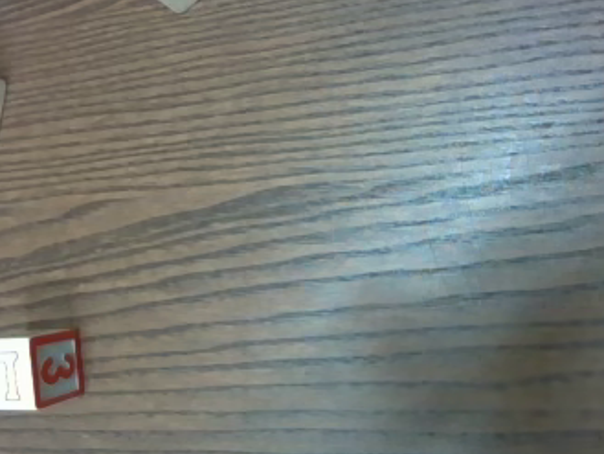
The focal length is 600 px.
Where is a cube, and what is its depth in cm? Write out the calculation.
Position in the image: (30, 368)
Edges: (25, 336), (32, 409)
Apparent span = √((32 - 25)² + (409 - 336)²) = 73 px
Actual span ≈ 2.9 cm
Depth = focal length × actual span / apparent span = 600 × 2.9 / 73 = 23.8 cm
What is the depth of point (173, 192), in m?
0.243
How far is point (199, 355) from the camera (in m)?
0.244
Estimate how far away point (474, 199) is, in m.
0.206
